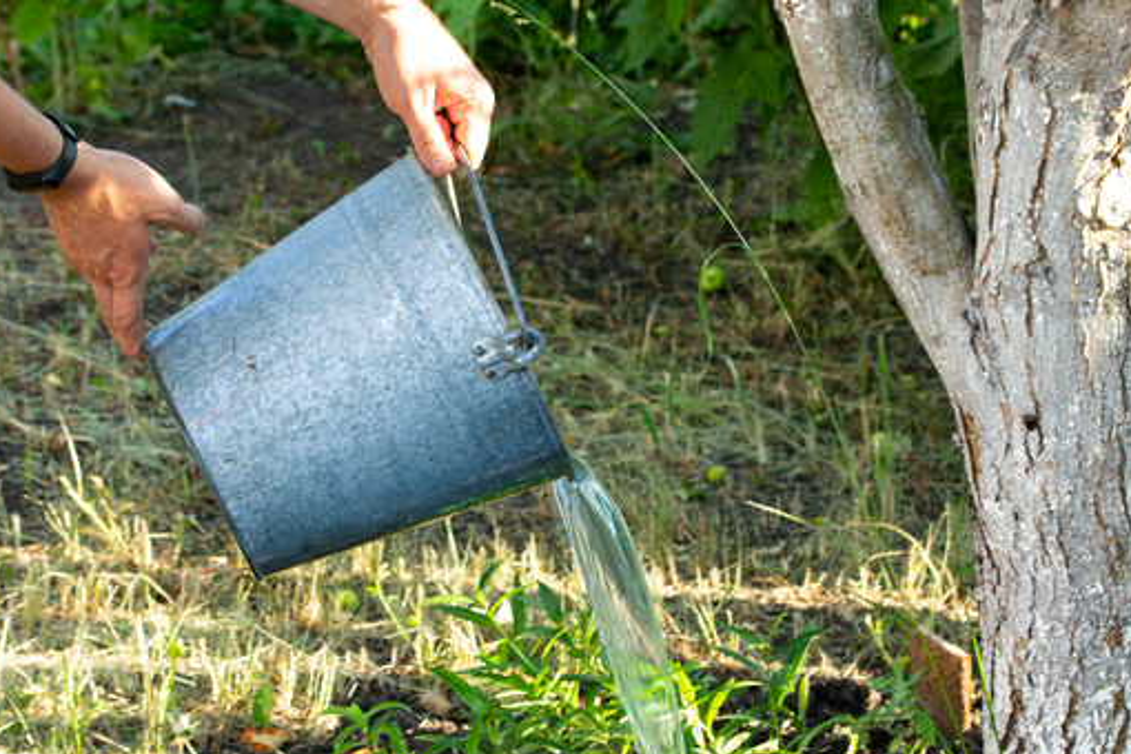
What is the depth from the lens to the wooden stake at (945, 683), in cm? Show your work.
Edge pixels: (940, 638), (947, 738)
True size across the line of sight ≈ 8.3 cm
Size in the image = sqrt((947 - 940)^2 + (738 - 638)^2) = 100 px
Focal length ≈ 4060 px
Depth = focal length * true size / size in the image = 4060 * 8.3 / 100 = 337.0 cm
